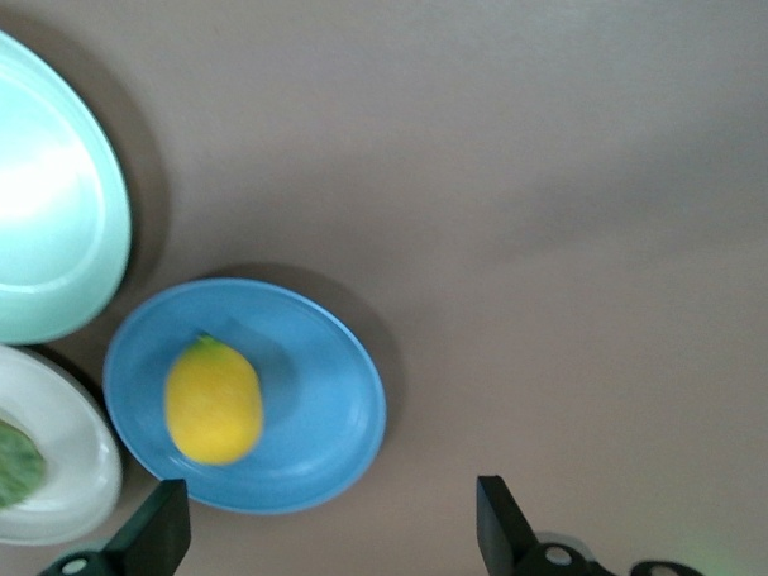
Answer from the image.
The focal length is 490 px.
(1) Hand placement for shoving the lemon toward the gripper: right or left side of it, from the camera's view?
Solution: left
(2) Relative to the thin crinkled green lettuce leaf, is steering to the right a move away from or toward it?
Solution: away from
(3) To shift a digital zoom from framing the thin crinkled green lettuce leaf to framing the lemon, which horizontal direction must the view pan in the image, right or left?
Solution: right
